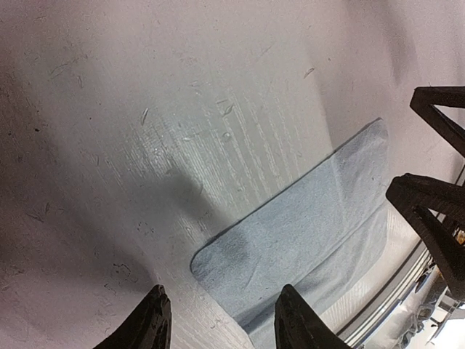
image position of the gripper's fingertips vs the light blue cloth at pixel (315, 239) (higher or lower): lower
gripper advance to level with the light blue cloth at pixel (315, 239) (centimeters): 4.0
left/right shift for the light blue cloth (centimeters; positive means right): 5.2
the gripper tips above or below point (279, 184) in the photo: below
